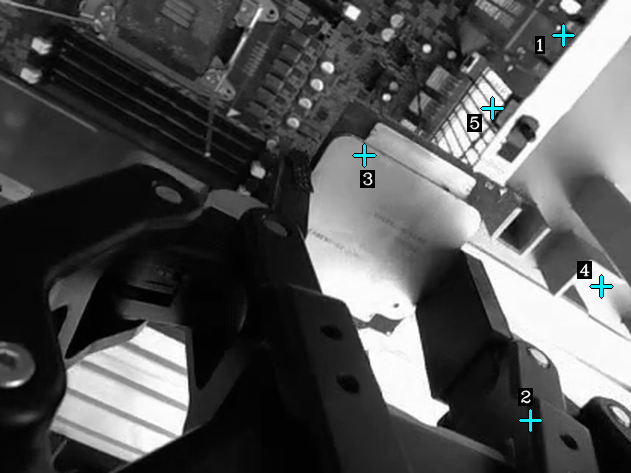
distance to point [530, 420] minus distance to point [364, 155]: -1.8 inches
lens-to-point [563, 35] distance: 9.7 inches
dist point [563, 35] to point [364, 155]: 6.0 inches
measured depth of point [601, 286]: 18.2 inches
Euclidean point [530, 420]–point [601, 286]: 16.3 inches
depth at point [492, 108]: 11.8 inches
